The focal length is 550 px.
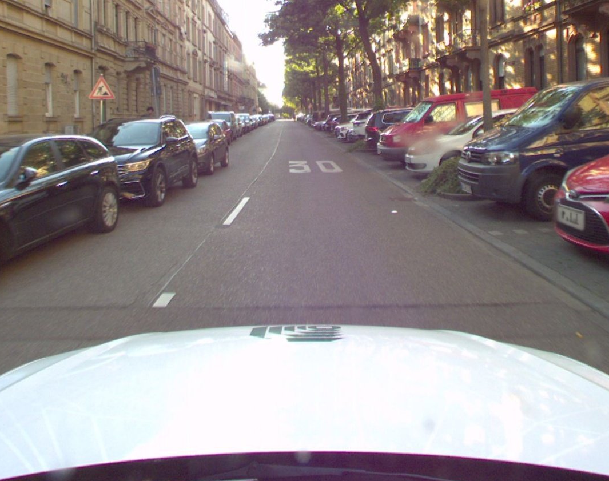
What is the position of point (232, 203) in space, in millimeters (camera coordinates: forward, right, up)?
(10227, -1329, 692)

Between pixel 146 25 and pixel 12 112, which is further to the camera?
pixel 146 25

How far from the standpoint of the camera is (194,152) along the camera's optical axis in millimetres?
12593

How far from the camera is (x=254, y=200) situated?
34.3ft

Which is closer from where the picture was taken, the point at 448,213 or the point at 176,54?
the point at 448,213

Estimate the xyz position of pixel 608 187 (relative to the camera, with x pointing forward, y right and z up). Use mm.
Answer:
(5450, 2919, 527)

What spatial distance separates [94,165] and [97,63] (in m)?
20.0

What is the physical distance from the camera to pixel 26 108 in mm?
18668

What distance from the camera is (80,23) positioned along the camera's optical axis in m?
23.2

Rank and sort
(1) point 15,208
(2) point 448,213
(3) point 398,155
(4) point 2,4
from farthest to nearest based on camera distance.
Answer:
(4) point 2,4 > (3) point 398,155 > (2) point 448,213 > (1) point 15,208

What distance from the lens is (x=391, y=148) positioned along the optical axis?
15165 millimetres

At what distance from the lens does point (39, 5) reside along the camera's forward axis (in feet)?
62.7

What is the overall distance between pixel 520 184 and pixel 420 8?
38.1 m

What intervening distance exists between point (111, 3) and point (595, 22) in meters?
22.4

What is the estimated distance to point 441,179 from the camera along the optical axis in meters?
10.8

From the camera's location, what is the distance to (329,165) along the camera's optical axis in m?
17.2

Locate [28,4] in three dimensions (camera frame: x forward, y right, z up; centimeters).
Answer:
(1827, -990, 821)

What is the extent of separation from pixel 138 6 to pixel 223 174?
70.6 ft

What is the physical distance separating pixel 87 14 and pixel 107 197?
20097mm

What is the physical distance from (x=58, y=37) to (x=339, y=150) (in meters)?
12.6

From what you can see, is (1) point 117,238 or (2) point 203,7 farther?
(2) point 203,7

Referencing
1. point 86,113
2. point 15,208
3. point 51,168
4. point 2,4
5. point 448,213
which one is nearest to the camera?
point 15,208

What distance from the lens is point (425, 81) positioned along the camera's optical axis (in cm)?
4149
